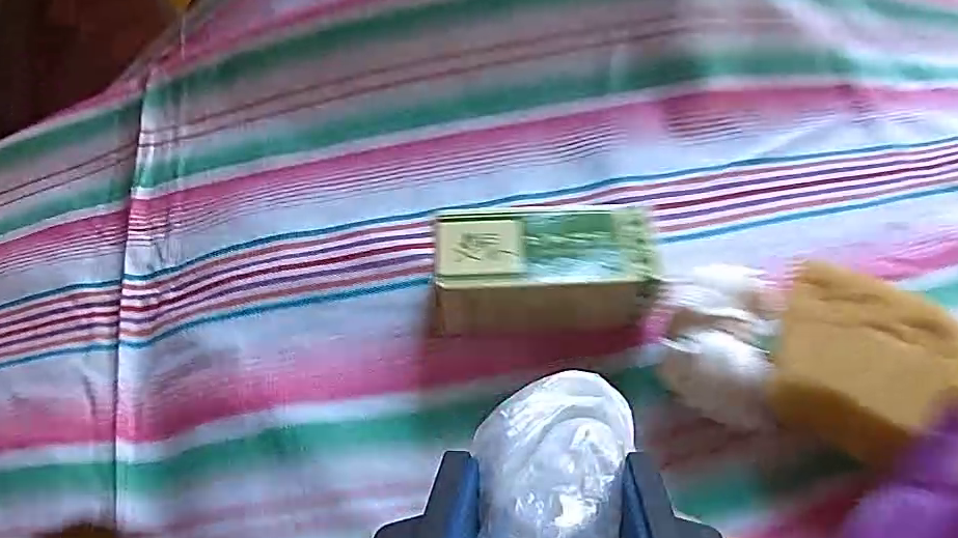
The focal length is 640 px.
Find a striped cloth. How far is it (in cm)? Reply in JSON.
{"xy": [312, 221], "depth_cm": 23.2}
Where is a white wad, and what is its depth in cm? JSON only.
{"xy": [717, 366], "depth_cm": 18.7}
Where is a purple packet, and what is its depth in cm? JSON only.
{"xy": [935, 516], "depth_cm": 14.5}
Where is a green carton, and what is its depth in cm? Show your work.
Pixel: (546, 267)
Edges: (433, 273), (659, 266)
Size in the image = √((659 - 433)² + (273 - 266)²) = 226 px
Actual size ≈ 6.9 cm
Distance from the camera = focal length × actual size / size in the image = 640 × 6.9 / 226 = 19.5 cm
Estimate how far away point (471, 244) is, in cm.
19.6
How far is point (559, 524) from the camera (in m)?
0.114
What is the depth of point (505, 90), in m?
0.267
